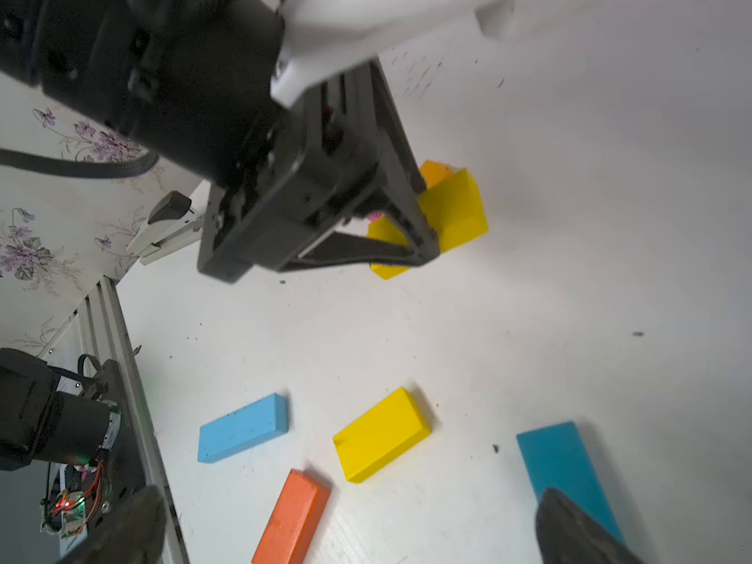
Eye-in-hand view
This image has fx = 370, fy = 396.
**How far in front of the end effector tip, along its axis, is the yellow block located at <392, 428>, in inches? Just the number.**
4.5

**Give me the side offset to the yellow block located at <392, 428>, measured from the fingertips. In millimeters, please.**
31 to the right

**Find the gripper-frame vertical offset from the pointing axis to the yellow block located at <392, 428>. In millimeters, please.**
88 down

